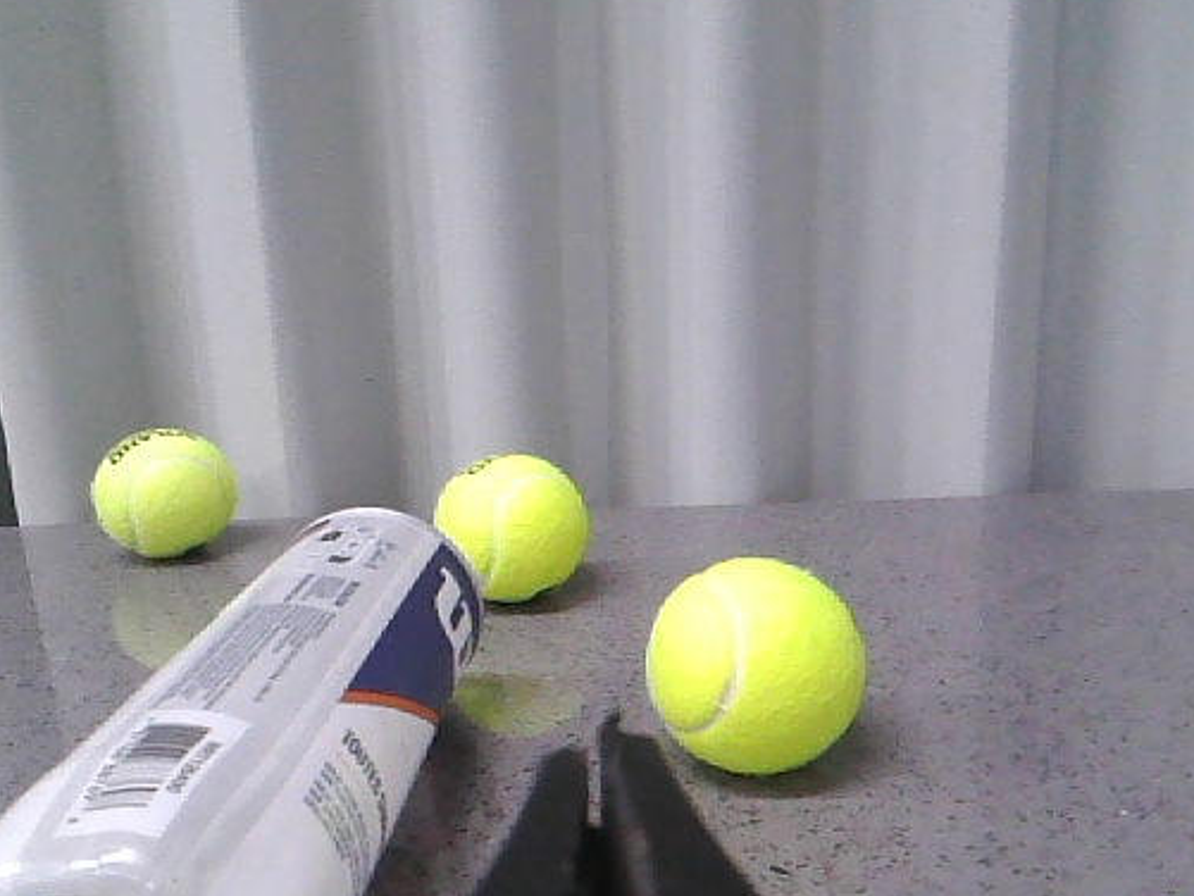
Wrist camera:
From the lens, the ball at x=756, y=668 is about 33.4 centimeters away.
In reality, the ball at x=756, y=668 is 6.6 centimeters wide.
